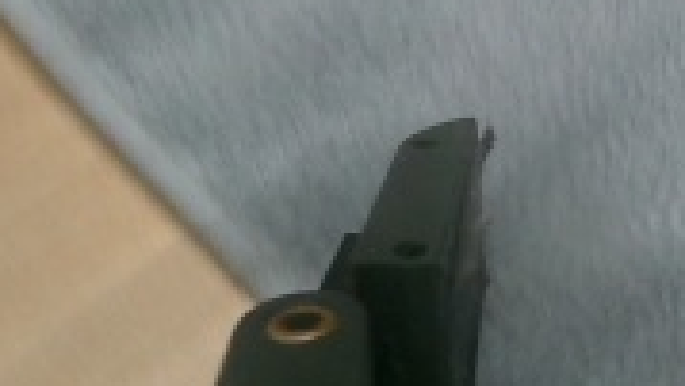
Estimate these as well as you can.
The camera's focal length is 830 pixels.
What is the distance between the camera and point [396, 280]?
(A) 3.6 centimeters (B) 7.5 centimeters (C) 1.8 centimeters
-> (B)
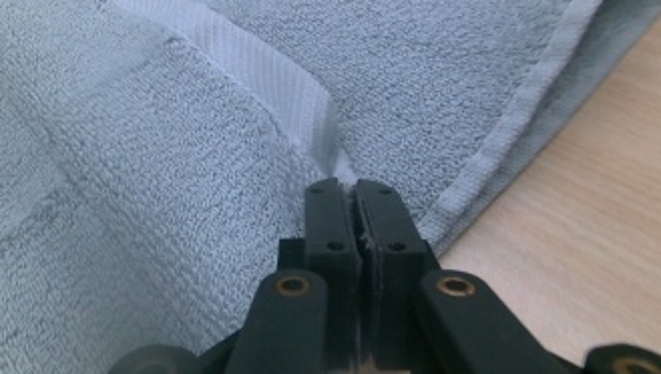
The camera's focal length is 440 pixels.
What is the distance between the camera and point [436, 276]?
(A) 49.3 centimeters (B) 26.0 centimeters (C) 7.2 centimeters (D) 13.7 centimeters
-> (C)
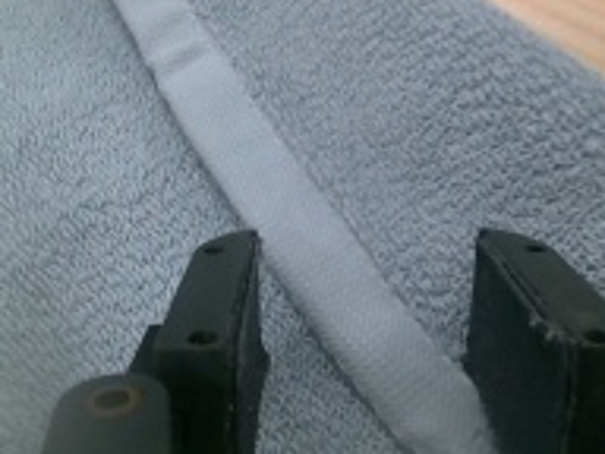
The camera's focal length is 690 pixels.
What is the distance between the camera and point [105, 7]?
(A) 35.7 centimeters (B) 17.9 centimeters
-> (B)
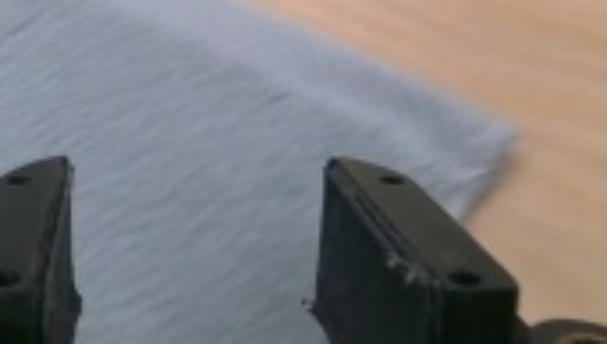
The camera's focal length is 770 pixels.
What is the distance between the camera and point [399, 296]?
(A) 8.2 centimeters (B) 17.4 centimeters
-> (A)
